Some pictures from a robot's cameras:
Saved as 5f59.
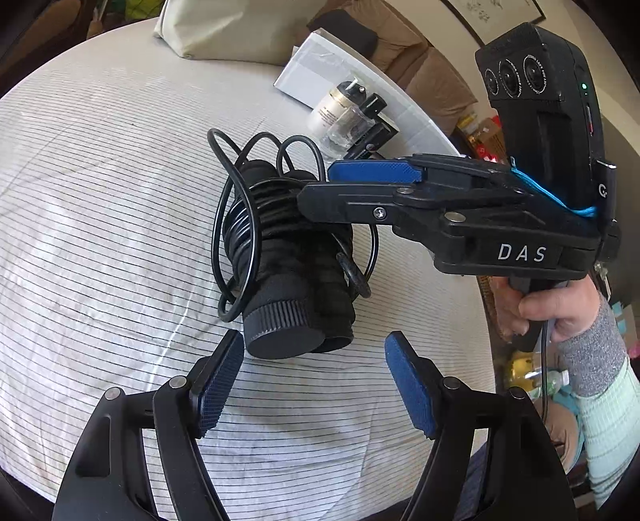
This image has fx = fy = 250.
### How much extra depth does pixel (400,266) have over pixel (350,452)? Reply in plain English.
With pixel (350,452) set to zero depth, pixel (400,266) sits at 11.8 cm.

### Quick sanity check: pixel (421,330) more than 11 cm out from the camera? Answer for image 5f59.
Yes

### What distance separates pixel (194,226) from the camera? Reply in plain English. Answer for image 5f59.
The camera is separated from pixel (194,226) by 12.4 cm.

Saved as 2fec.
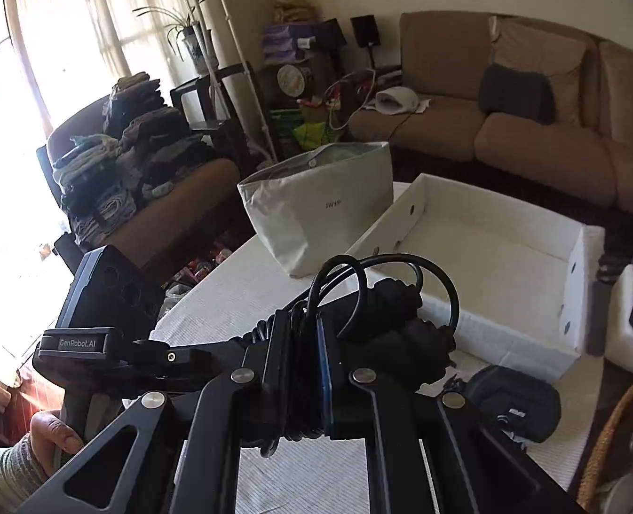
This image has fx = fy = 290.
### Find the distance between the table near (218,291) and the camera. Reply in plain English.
In camera coordinates, the table near (218,291) has a depth of 63.4 cm.

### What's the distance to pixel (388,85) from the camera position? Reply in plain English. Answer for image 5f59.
The distance from the camera to pixel (388,85) is 24.0 cm.

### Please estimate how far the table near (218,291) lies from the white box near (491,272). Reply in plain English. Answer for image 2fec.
Straight-line distance, the table near (218,291) to the white box near (491,272): 58.6 cm.

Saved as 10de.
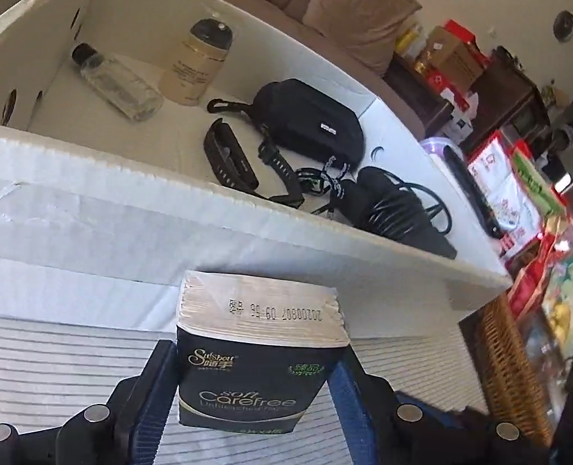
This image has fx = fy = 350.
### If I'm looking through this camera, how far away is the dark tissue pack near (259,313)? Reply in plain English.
Seen from the camera, the dark tissue pack near (259,313) lies at a depth of 9.7 cm.

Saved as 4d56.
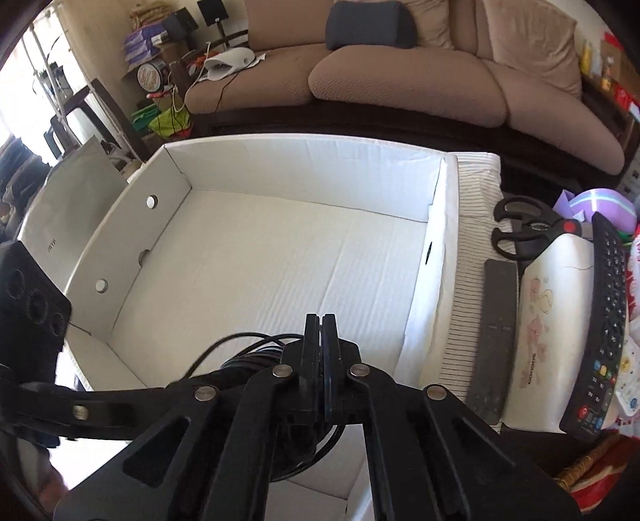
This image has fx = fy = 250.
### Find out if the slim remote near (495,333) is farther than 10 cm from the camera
Yes

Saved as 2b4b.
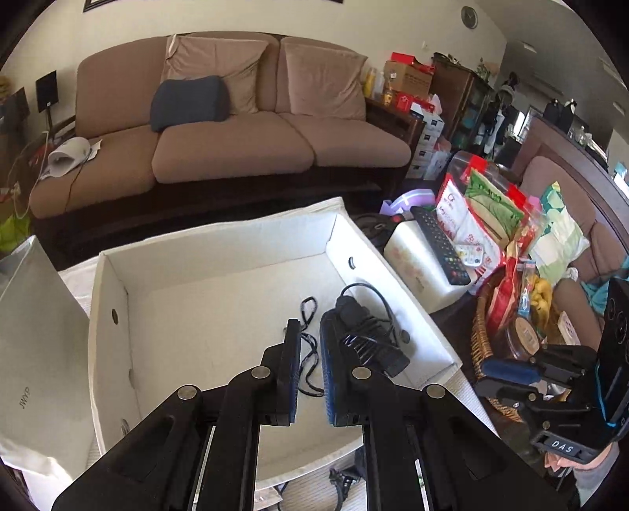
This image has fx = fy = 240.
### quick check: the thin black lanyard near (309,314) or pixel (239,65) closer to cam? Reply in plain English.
Comparing how far the thin black lanyard near (309,314) and pixel (239,65) are from the camera, the nearer is the thin black lanyard near (309,314).

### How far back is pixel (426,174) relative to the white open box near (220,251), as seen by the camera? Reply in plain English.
The camera's distance to pixel (426,174) is greater than its distance to the white open box near (220,251) by 154.3 cm.

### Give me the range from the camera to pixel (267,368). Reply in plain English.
From the lens, pixel (267,368) is about 7.9 cm away.

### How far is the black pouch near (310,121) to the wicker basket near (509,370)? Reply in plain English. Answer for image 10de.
The black pouch near (310,121) and the wicker basket near (509,370) are 38.1 cm apart.

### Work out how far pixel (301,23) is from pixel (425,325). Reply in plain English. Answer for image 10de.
The distance separating pixel (301,23) and pixel (425,325) is roughly 142.9 cm.

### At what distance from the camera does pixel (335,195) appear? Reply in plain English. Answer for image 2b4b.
The image puts pixel (335,195) at a depth of 120.8 cm.

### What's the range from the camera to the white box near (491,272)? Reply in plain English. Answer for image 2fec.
The white box near (491,272) appears at a camera distance of 50.3 cm.

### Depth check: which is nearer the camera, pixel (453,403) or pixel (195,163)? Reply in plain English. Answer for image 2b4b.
Of pixel (453,403) and pixel (195,163), nearest the camera position is pixel (453,403).

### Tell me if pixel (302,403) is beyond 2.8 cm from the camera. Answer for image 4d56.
Yes

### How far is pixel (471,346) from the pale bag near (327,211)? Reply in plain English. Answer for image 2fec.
The segment joining pixel (471,346) and the pale bag near (327,211) has a length of 34.6 cm.

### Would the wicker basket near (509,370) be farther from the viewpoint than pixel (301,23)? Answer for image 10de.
No

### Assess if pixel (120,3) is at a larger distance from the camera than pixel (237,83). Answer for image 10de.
No

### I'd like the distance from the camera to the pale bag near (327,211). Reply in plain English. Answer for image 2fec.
From the lens, the pale bag near (327,211) is about 53.6 cm away.

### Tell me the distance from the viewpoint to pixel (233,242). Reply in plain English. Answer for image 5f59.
From the lens, pixel (233,242) is about 11.1 cm away.

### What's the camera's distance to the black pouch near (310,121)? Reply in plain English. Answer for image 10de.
From the lens, the black pouch near (310,121) is about 37.4 cm away.

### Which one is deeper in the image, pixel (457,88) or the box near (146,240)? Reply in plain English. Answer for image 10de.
Between the box near (146,240) and pixel (457,88), the greater distance from the camera belongs to pixel (457,88).

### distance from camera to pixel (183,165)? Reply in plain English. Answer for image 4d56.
In camera coordinates, pixel (183,165) has a depth of 32.2 cm.

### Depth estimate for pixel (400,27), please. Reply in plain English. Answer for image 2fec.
Pixel (400,27) has a depth from the camera of 128.0 cm.

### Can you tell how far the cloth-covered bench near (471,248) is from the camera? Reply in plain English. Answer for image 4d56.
From the look of it, the cloth-covered bench near (471,248) is 24.5 cm from the camera.

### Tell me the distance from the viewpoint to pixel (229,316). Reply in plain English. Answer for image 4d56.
The distance from the camera to pixel (229,316) is 25.6 cm.

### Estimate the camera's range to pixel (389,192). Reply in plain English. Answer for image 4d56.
Pixel (389,192) is at a depth of 25.4 cm.

